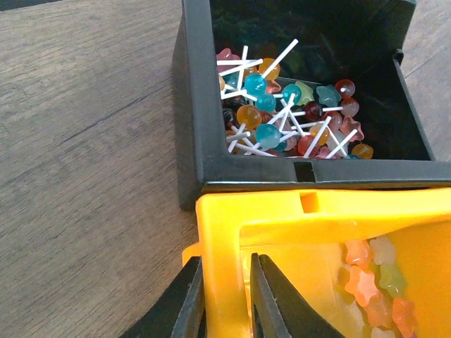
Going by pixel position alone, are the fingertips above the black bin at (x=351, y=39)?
No.
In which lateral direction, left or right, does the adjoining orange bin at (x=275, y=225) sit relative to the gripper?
I'd say right.
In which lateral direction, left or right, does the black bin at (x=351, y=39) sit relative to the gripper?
I'd say right.
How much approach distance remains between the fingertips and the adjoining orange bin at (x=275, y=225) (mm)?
About 5mm, forward only.
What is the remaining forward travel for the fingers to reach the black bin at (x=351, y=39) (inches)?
About 5.0in, forward only.
